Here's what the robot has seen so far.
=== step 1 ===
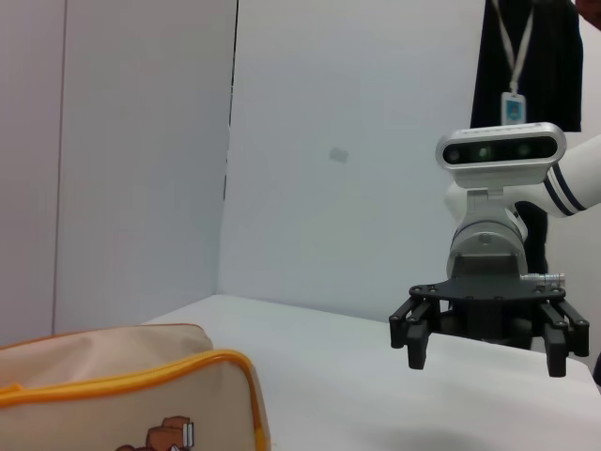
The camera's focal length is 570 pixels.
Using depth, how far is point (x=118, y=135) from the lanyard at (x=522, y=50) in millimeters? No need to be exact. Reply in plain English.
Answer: 603 mm or so.
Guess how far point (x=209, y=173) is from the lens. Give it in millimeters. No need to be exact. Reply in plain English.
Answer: Looks like 965 mm.
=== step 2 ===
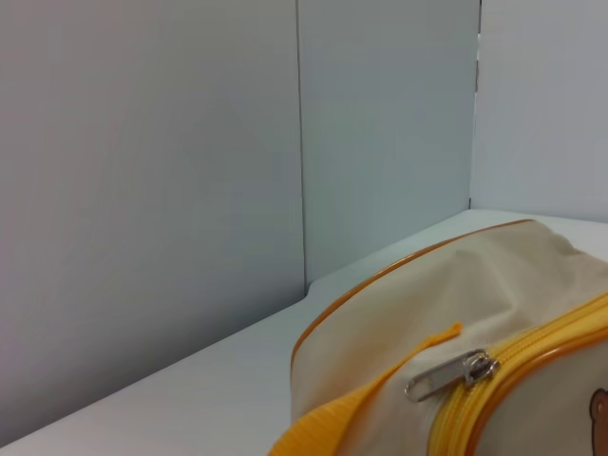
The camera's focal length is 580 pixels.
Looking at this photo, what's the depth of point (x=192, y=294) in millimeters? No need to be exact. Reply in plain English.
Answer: About 472 mm from the camera.
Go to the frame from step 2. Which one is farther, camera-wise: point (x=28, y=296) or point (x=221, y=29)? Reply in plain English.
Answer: Point (x=221, y=29) is more distant.
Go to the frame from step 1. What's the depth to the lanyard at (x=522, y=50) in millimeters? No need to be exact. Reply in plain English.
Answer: Its depth is about 871 mm.
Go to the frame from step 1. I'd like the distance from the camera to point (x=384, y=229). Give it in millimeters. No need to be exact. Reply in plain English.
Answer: 938 mm from the camera.
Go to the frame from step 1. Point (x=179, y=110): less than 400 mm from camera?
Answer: nope
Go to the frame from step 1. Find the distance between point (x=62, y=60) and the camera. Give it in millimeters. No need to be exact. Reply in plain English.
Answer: Around 623 mm.
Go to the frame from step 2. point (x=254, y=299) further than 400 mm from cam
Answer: yep
